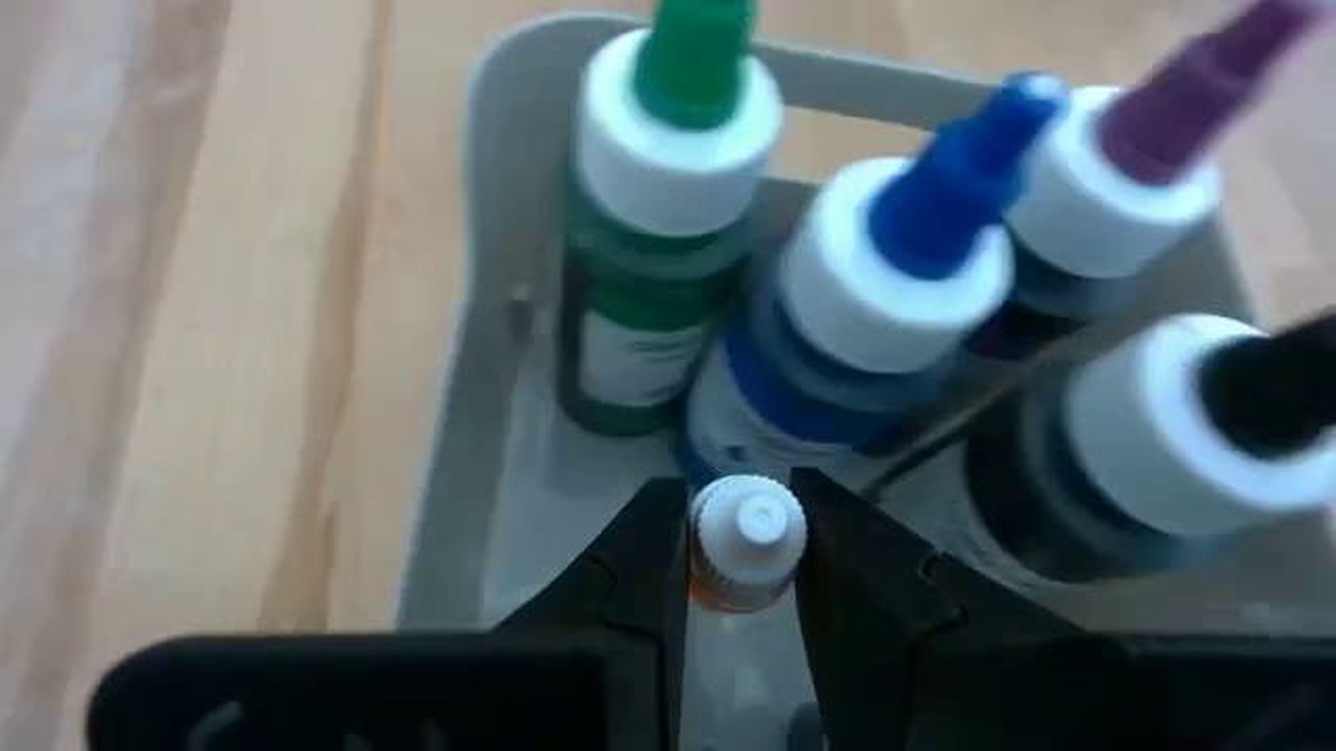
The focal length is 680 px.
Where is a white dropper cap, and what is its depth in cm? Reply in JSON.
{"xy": [748, 520], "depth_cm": 8.6}
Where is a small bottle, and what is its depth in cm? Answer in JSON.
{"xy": [679, 111], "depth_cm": 8.7}
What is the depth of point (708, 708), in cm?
14.9
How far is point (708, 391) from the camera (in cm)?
13.0
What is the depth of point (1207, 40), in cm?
8.6
